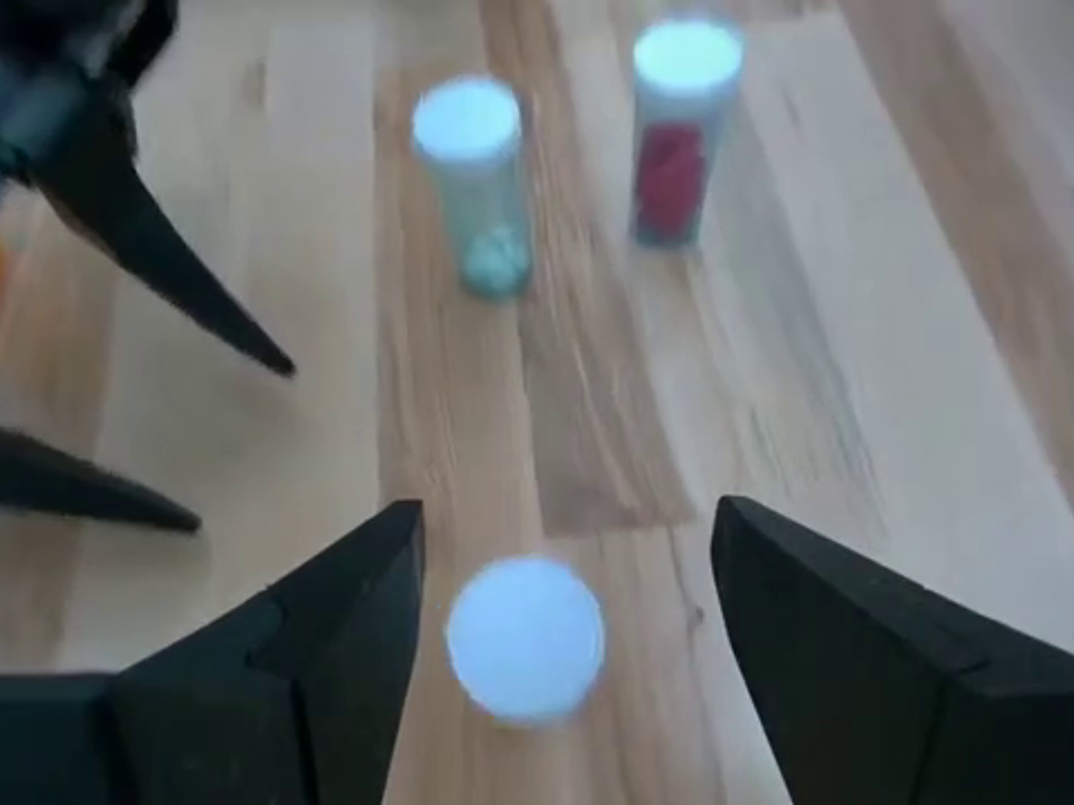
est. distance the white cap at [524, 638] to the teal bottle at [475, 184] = 11 cm.
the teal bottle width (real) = 2 cm.
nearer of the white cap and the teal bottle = The white cap.
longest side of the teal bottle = 6 cm.
